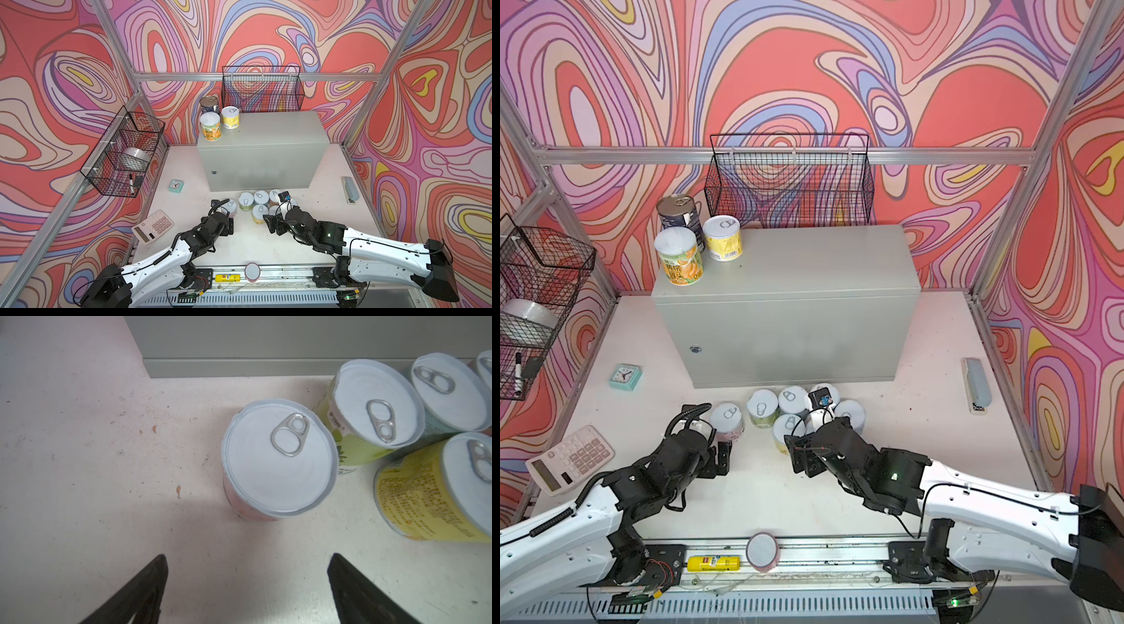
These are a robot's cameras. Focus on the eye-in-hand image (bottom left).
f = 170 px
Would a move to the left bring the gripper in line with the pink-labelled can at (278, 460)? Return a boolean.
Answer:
False
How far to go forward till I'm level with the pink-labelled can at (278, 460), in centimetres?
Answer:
About 3.7cm
